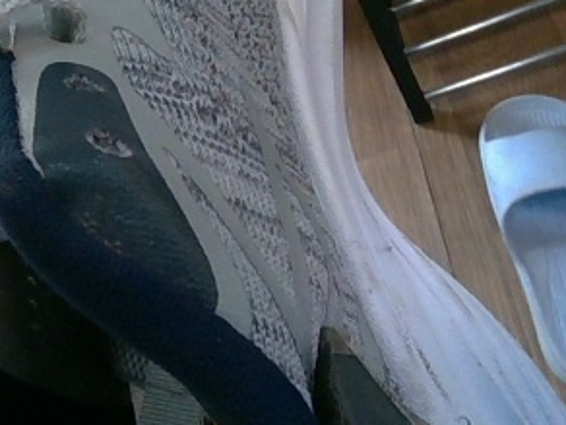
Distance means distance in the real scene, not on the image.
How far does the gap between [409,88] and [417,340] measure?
0.57m

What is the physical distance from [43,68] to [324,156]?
6.5 cm

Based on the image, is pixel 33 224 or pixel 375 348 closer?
pixel 33 224

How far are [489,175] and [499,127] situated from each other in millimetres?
57

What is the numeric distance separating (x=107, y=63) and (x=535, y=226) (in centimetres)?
55.6

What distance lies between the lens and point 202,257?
8.4 cm

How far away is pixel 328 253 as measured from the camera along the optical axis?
0.390 feet

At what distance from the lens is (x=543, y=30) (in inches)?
27.84

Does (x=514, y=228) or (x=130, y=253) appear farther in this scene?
(x=514, y=228)

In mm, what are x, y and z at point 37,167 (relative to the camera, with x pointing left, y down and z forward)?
(26, -5, 80)

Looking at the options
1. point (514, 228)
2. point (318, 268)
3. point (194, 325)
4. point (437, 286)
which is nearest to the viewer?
point (194, 325)

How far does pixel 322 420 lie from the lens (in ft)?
0.26

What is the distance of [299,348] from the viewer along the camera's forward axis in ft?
0.28

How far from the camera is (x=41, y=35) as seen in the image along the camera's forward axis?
0.10m

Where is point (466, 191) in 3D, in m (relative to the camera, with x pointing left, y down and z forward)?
(-0.152, -0.018, 0.662)

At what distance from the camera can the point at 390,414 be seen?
8.0cm

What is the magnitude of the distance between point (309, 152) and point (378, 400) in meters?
0.06

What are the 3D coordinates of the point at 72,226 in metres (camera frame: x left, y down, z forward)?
(0.021, 0.001, 0.077)

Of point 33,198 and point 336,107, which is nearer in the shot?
point 33,198

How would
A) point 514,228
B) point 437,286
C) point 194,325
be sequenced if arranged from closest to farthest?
point 194,325
point 437,286
point 514,228

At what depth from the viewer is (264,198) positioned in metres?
0.10

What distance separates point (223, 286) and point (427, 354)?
0.229ft

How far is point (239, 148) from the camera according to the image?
0.350 feet
